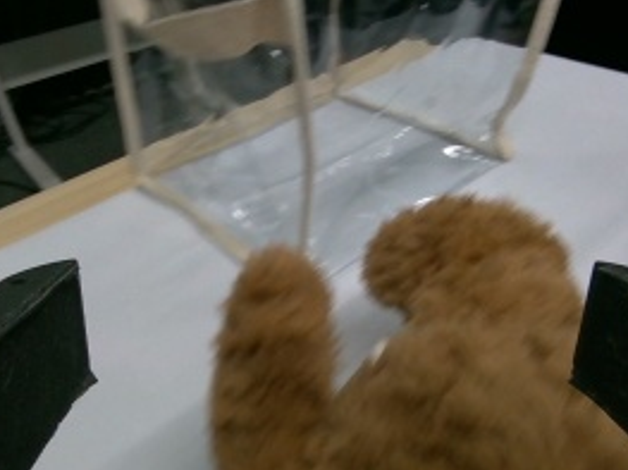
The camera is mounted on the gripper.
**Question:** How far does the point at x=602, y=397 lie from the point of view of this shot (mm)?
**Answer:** Roughly 91 millimetres.

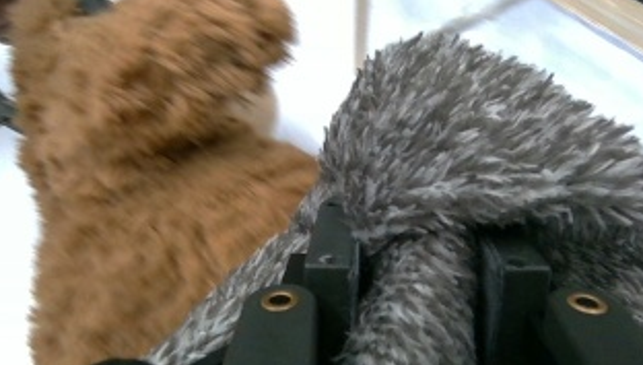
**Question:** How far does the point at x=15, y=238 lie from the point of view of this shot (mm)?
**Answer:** Roughly 309 millimetres.

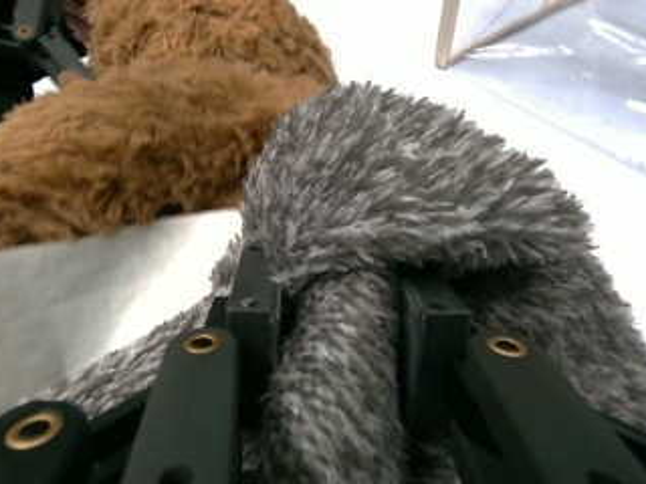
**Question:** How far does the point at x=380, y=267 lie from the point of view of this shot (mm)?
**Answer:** Roughly 83 millimetres.

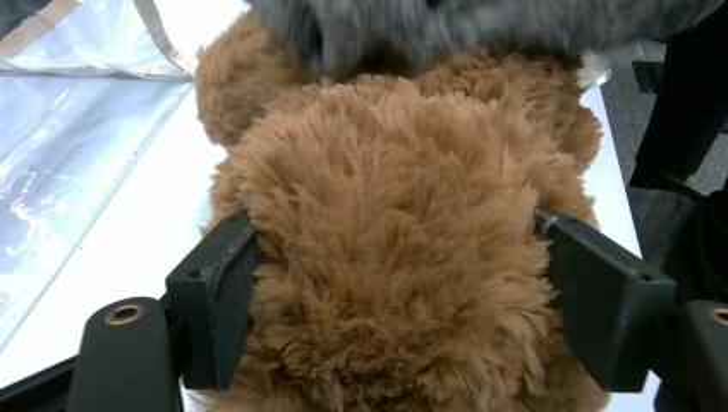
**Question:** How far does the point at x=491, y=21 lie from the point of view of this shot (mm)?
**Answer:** Roughly 126 millimetres.

